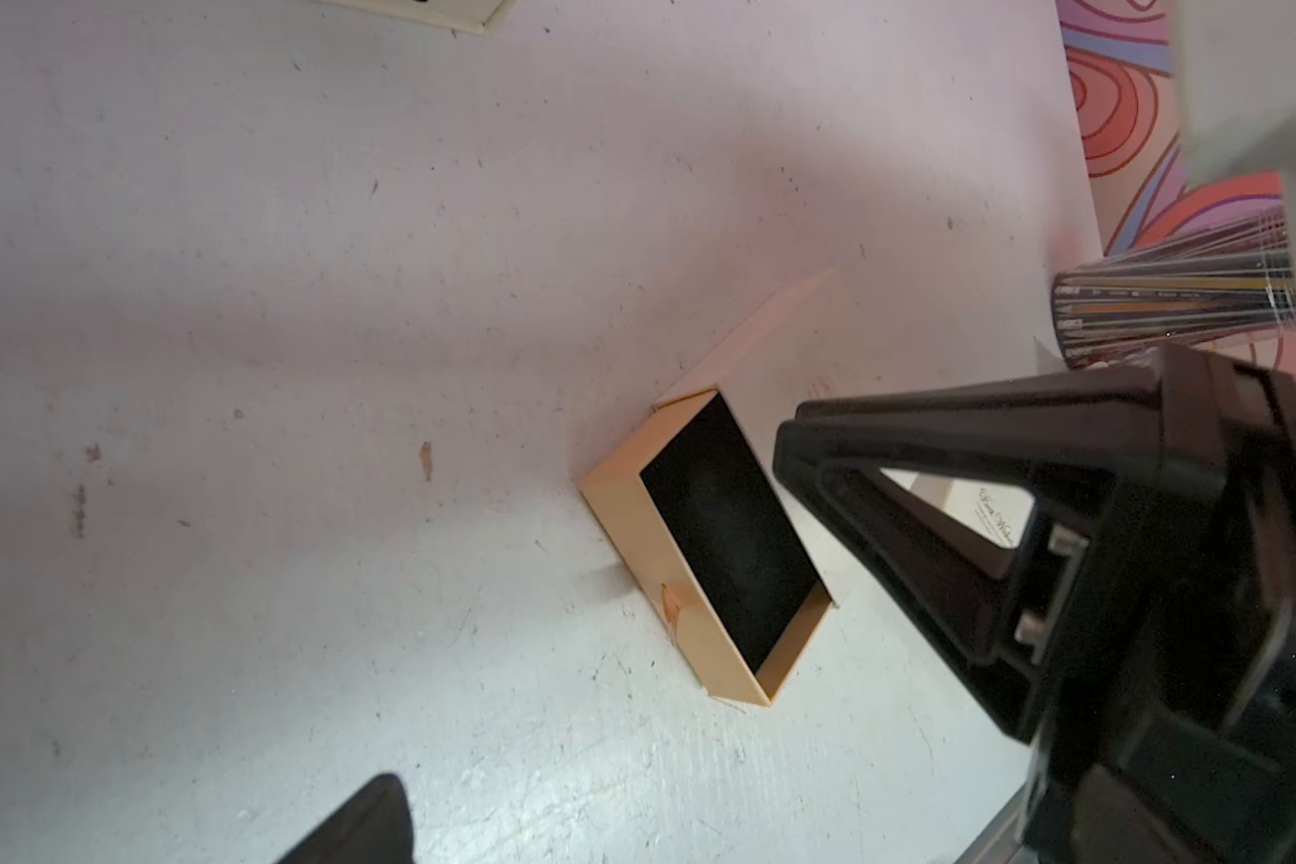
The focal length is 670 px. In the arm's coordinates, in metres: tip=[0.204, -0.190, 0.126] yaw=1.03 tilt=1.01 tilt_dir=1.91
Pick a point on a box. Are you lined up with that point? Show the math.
Box: at (741, 573)
Where the gripper would land if lowered vertically: (425, 723)
Offset right in the picture ≈ 0.093 m
Offset up in the picture ≈ 0.038 m
Picture right, in the arm's axes = (cos(yaw), sin(yaw)) = (cos(1.03), sin(1.03)) = (0.515, 0.857)
Picture up, in the arm's axes = (-sin(yaw), cos(yaw)) = (-0.857, 0.515)
Move = offset right × picture right + offset up × picture up = 0.093 × (0.515, 0.857) + 0.038 × (-0.857, 0.515) = (0.015, 0.099) m
Goal = tip + move = (0.204, -0.190) + (0.015, 0.099) = (0.219, -0.091) m
Distance to move = √(0.015² + 0.099²) = 0.100 m
Lined up (within 0.02 m)? 0.100 ≥ 0.02, so no
